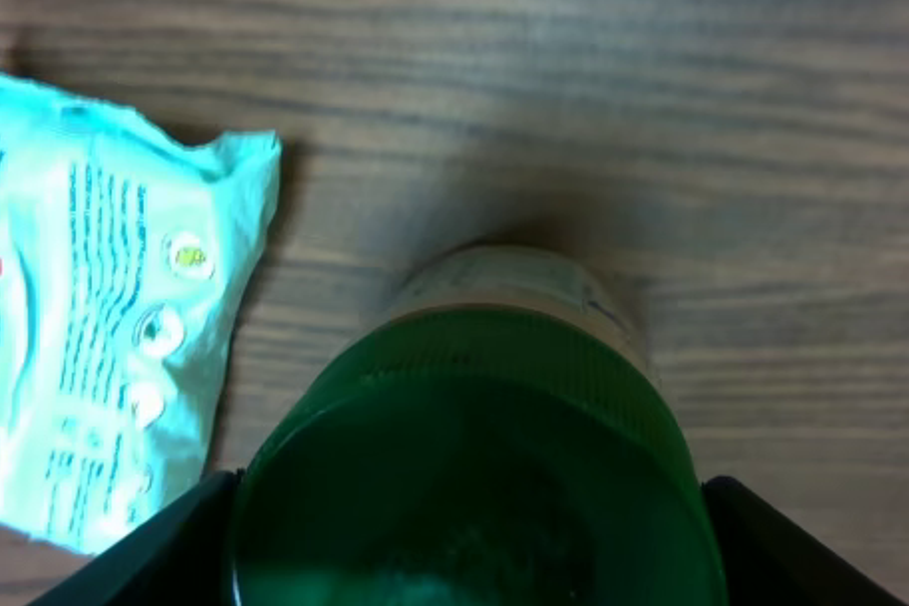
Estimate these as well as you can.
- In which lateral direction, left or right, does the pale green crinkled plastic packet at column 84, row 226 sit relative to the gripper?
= left
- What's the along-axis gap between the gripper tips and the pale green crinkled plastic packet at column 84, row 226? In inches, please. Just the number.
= 2.2
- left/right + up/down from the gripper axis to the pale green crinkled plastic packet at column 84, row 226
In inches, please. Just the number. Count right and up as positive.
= (-3.4, 0.9)
